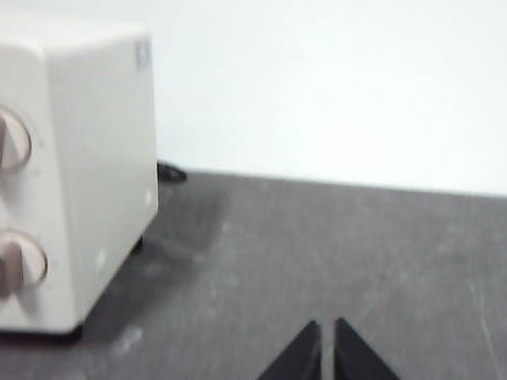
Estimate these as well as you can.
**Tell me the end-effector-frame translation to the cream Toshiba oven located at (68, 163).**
Left: 0.150 m / up: 0.002 m / forward: 0.169 m

